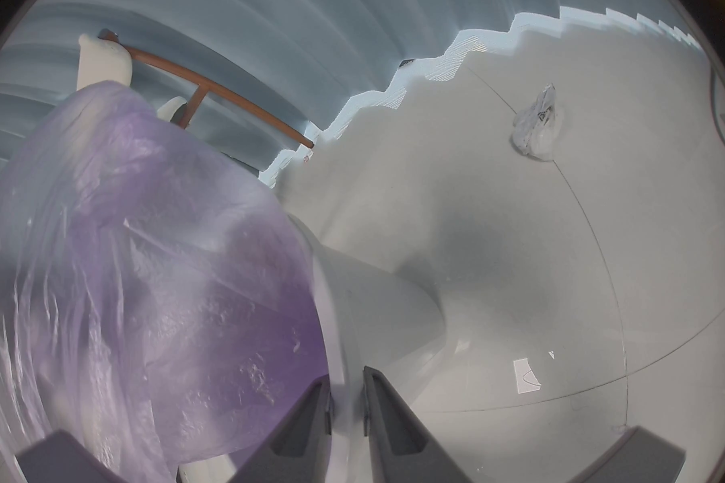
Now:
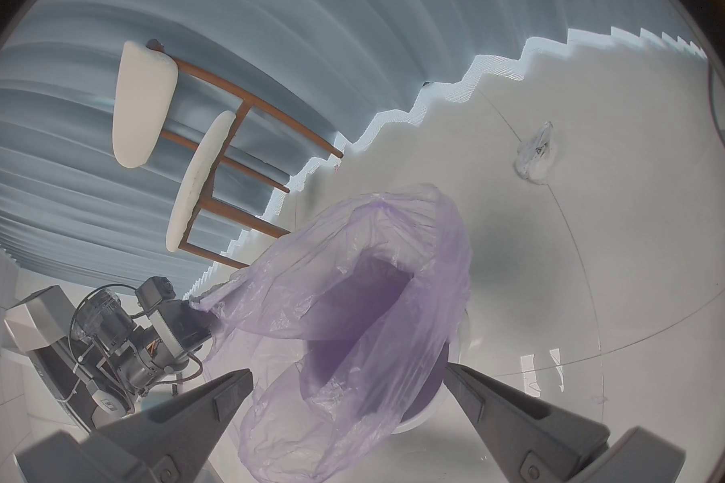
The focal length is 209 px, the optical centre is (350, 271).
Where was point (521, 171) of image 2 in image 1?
[520, 144]
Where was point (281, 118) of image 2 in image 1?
[241, 103]
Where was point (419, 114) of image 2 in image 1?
[398, 95]
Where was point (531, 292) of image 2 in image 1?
[540, 300]
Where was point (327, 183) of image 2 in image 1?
[296, 177]
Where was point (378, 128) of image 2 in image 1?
[353, 113]
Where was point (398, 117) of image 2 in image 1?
[374, 100]
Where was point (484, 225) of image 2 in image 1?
[476, 213]
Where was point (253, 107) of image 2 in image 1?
[210, 92]
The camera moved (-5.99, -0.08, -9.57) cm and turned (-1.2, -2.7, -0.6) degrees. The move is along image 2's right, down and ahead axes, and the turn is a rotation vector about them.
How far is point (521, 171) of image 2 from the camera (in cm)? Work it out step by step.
Match in image 1: (520, 144)
Lens distortion: too large to triangulate
Depth by eye ≈ 32.5 cm
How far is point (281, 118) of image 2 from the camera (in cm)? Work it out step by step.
Match in image 1: (241, 103)
Lens distortion: too large to triangulate
Depth by eye ≈ 53.6 cm
